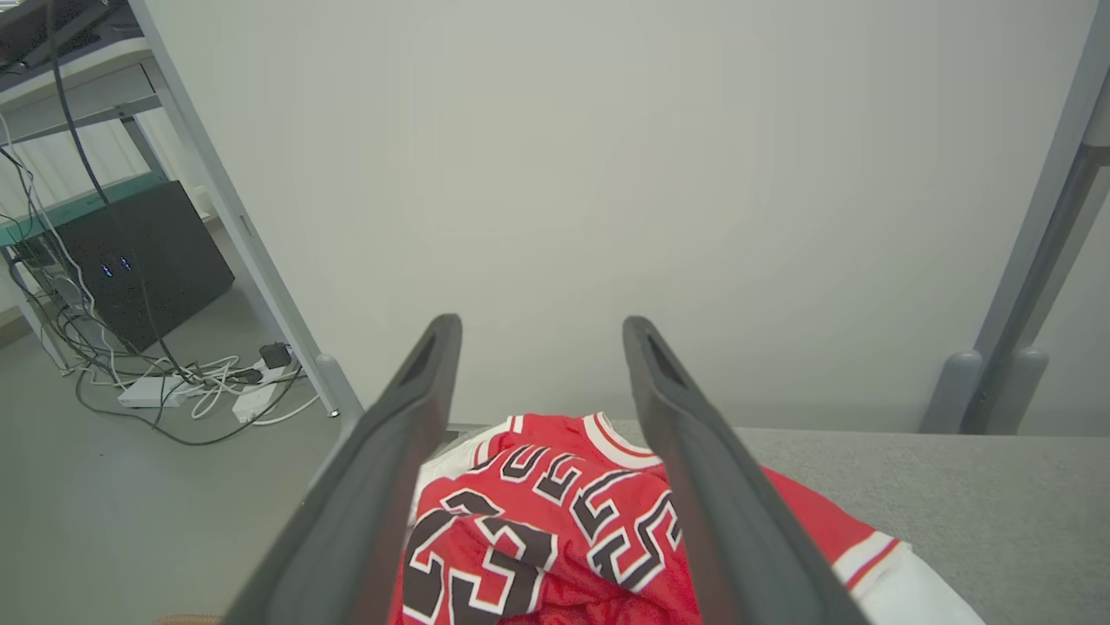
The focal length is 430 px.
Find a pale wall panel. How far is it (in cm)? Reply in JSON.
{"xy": [607, 174], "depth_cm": 51.8}
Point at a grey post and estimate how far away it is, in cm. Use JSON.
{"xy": [1024, 303], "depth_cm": 49.3}
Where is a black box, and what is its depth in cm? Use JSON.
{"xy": [129, 261], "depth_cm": 141.6}
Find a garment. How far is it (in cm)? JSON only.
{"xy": [556, 521], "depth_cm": 22.9}
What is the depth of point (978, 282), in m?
0.484
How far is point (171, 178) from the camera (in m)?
1.563
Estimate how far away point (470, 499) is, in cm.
26.6
